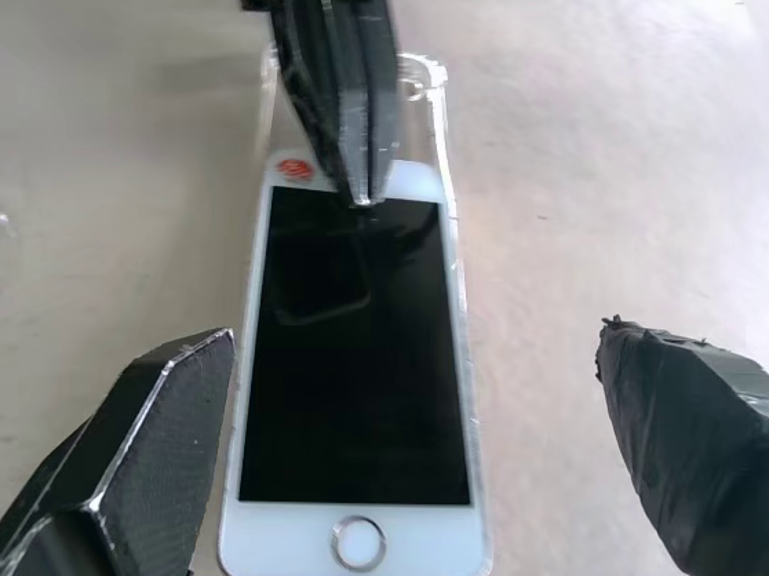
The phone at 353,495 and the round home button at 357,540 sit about 0.9 cm from each other.
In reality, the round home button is 1.0 cm wide.
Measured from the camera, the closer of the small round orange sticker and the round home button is the round home button.
